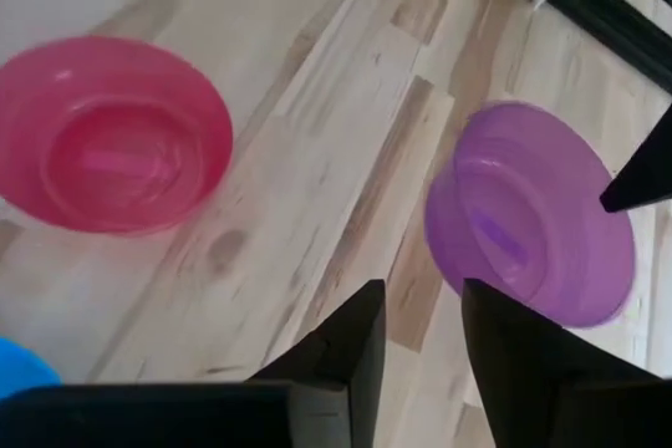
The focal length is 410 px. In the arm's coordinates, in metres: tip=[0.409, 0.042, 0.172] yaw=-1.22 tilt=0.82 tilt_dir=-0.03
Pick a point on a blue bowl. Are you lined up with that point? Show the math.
Blue bowl: pixel (19, 372)
Spot straight below the gripper: (306, 352)
Error right in the image ≈ -0.133 m
Error up in the image ≈ -0.016 m
Image right, in the arm's axes = (cos(yaw), sin(yaw)) = (cos(-1.22), sin(-1.22)) = (0.344, -0.939)
Image up, in the arm's axes = (-sin(yaw), cos(yaw)) = (0.939, 0.344)
Move = error right * image right + error up * image up = -0.133 * (0.344, -0.939) + (-0.016) * (0.939, 0.344) = (-0.061, 0.119) m
Target = tip + move = (0.409, 0.042) + (-0.061, 0.119) = (0.348, 0.161) m
Length of the move = sqrt((-0.061)^2 + 0.119^2) = 0.134 m
Lined up (within 0.02 m)? 0.134 >= 0.02, so no
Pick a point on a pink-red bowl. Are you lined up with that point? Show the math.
Pink-red bowl: pixel (107, 120)
Spot straight below the gripper: (306, 352)
Error right in the image ≈ -0.141 m
Error up in the image ≈ 0.136 m
Image right, in the arm's axes = (cos(yaw), sin(yaw)) = (cos(-1.22), sin(-1.22)) = (0.344, -0.939)
Image up, in the arm's axes = (-sin(yaw), cos(yaw)) = (0.939, 0.344)
Move = error right * image right + error up * image up = -0.141 * (0.344, -0.939) + 0.136 * (0.939, 0.344) = (0.079, 0.179) m
Target = tip + move = (0.409, 0.042) + (0.079, 0.179) = (0.488, 0.221) m
Length of the move = sqrt(0.079^2 + 0.179^2) = 0.196 m
Lined up (within 0.02 m)? 0.196 >= 0.02, so no
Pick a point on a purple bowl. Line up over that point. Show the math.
Purple bowl: pixel (523, 234)
Spot straight below the gripper: (306, 352)
Error right in the image ≈ 0.101 m
Error up in the image ≈ 0.062 m
Image right, in the arm's axes = (cos(yaw), sin(yaw)) = (cos(-1.22), sin(-1.22)) = (0.344, -0.939)
Image up, in the arm's axes = (-sin(yaw), cos(yaw)) = (0.939, 0.344)
Move = error right * image right + error up * image up = 0.101 * (0.344, -0.939) + 0.062 * (0.939, 0.344) = (0.093, -0.074) m
Target = tip + move = (0.409, 0.042) + (0.093, -0.074) = (0.502, -0.032) m
Length of the move = sqrt(0.093^2 + (-0.074)^2) = 0.119 m
Lined up before the move (within 0.02 m)? 0.119 >= 0.02, so no
